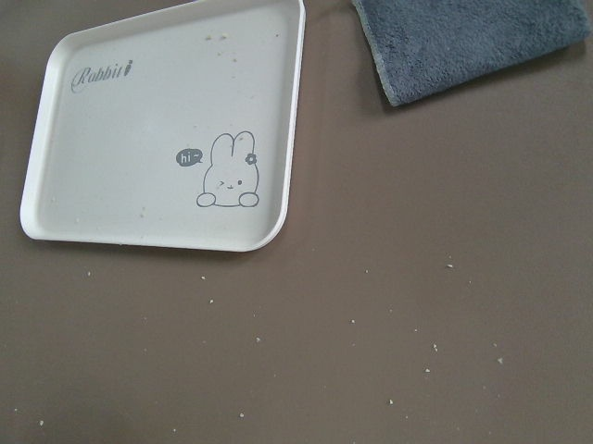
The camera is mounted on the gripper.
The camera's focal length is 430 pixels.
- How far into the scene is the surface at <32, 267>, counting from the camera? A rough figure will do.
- 44 centimeters
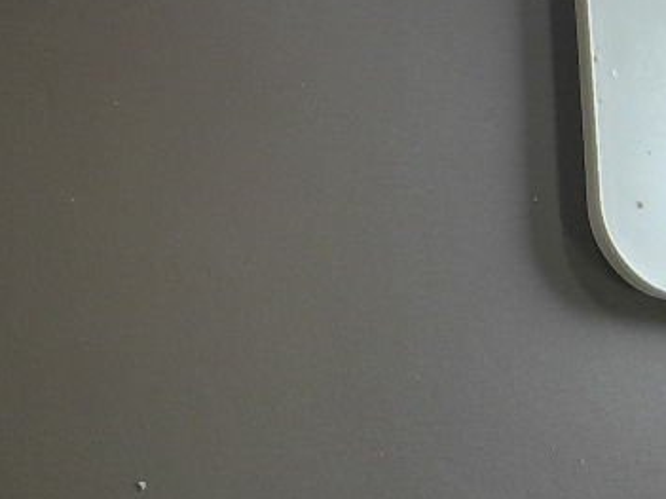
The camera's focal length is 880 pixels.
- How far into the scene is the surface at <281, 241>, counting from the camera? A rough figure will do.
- 32 centimeters
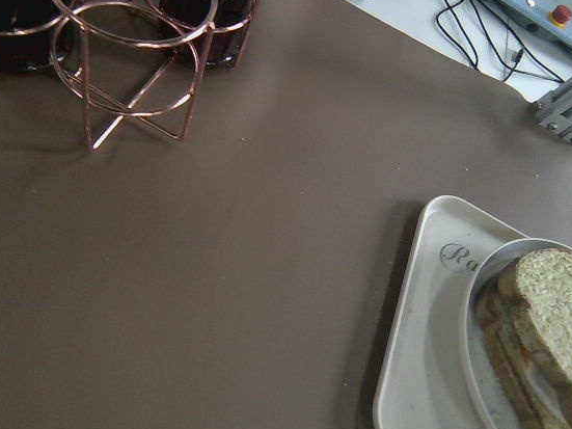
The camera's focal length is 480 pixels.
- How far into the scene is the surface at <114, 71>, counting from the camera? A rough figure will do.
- 36 centimeters
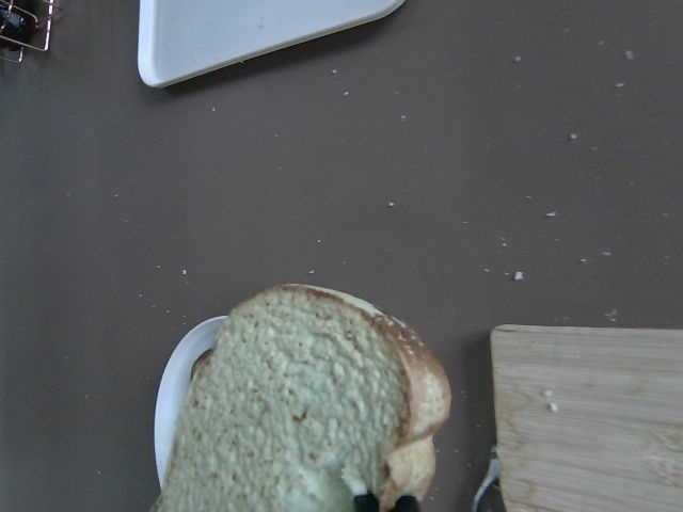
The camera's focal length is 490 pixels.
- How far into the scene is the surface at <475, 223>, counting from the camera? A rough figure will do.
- 28 centimeters
